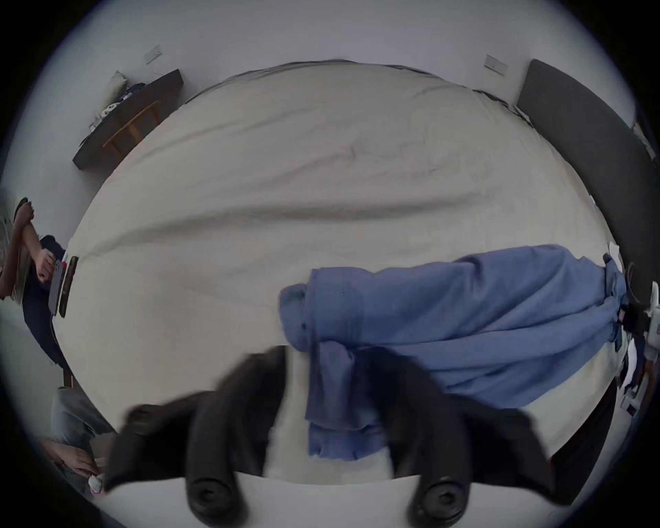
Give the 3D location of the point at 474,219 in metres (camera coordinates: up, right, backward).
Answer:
(0.051, 0.161, -0.176)

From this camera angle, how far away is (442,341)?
136 millimetres

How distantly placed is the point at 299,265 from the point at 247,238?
2.29 inches

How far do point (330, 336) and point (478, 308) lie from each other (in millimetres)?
118

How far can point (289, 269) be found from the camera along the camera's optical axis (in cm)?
15.4

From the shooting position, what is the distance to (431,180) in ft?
0.656

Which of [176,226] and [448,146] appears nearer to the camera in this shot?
[176,226]

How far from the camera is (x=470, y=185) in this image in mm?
200

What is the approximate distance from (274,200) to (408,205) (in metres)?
0.136

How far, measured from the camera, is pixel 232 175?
8.30 inches

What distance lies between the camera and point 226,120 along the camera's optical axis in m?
0.314

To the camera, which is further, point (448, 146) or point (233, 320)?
point (448, 146)

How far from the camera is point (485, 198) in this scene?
19.2cm

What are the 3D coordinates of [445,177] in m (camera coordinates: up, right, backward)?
(0.111, 0.147, -0.205)

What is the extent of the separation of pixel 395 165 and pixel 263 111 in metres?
0.319

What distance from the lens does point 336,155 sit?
8.64 inches

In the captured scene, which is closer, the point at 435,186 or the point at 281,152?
the point at 435,186

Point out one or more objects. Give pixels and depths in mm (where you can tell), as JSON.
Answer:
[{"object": "person", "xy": [36, 256]}, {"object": "dark side table", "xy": [129, 118]}, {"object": "shirt", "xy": [464, 314], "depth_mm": 125}]
